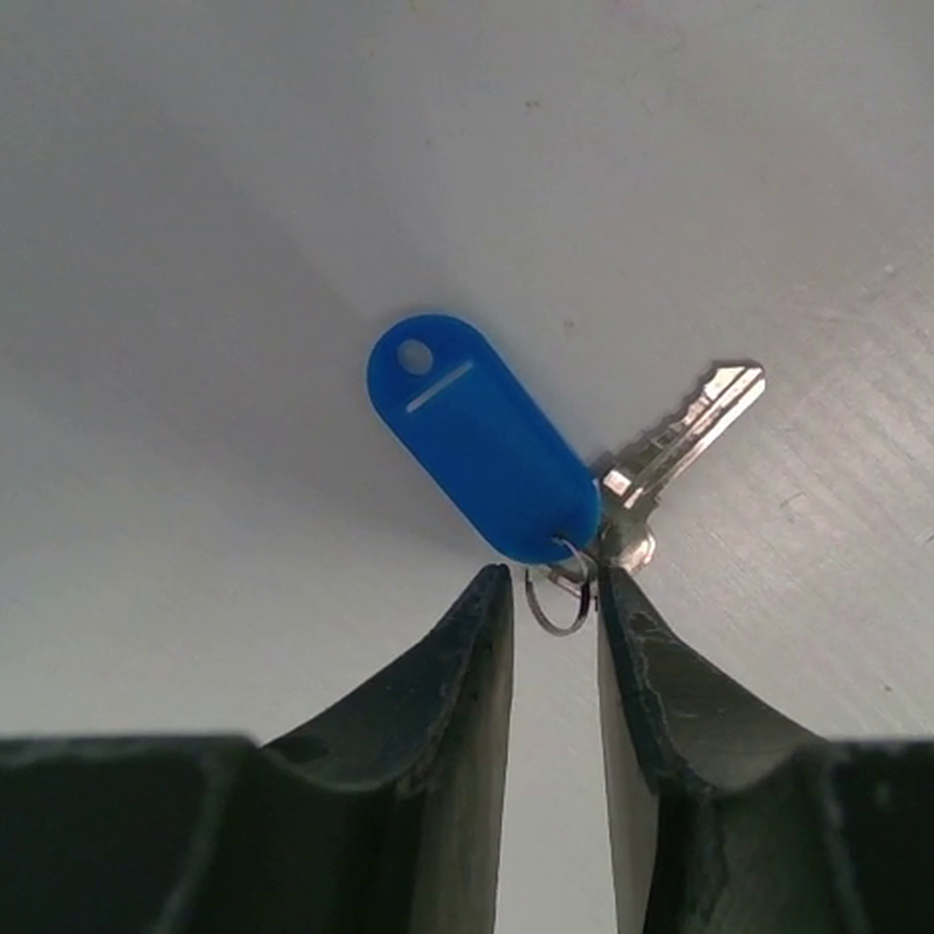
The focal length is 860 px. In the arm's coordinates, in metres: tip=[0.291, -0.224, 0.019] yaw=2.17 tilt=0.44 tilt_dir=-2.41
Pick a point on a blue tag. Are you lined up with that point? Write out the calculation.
Blue tag: at (455, 407)
Where the gripper would land: (553, 568)
Offset right in the image: about -0.017 m
Offset up in the image: about 0.031 m
Image right, in the arm's axes = (cos(yaw), sin(yaw)) = (cos(2.17), sin(2.17)) = (-0.564, 0.826)
Image up, in the arm's axes = (-sin(yaw), cos(yaw)) = (-0.826, -0.564)
Move = offset right * image right + offset up * image up = -0.017 * (-0.564, 0.826) + 0.031 * (-0.826, -0.564) = (-0.016, -0.032) m
Target = tip + move = (0.291, -0.224) + (-0.016, -0.032) = (0.275, -0.256) m
Distance to move = sqrt((-0.016)^2 + (-0.032)^2) = 0.036 m
Lined up (within 0.02 m)? 0.036 >= 0.02, so no
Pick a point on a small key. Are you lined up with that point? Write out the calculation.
Small key: at (666, 449)
Where the gripper would land: (553, 568)
Offset right in the image: about 0.019 m
Offset up in the image: about 0.022 m
Image right, in the arm's axes = (cos(yaw), sin(yaw)) = (cos(2.17), sin(2.17)) = (-0.564, 0.826)
Image up, in the arm's axes = (-sin(yaw), cos(yaw)) = (-0.826, -0.564)
Move = offset right * image right + offset up * image up = 0.019 * (-0.564, 0.826) + 0.022 * (-0.826, -0.564) = (-0.029, 0.003) m
Target = tip + move = (0.291, -0.224) + (-0.029, 0.003) = (0.262, -0.221) m
Distance to move = sqrt((-0.029)^2 + 0.003^2) = 0.029 m
Lined up (within 0.02 m)? 0.029 >= 0.02, so no
